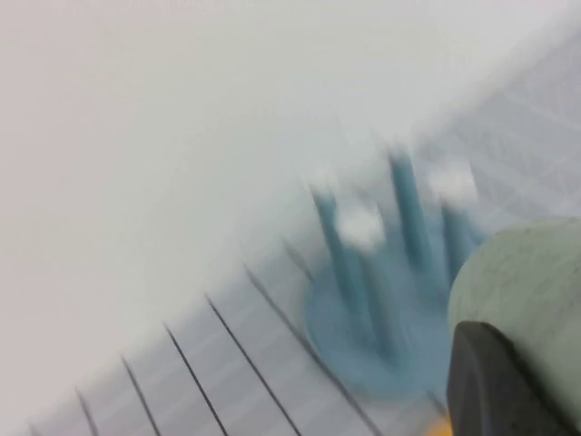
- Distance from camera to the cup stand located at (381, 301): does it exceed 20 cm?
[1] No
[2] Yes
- 2
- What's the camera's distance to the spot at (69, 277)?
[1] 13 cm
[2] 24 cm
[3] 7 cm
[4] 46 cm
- 4
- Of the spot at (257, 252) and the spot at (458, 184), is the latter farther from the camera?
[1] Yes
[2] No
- 2
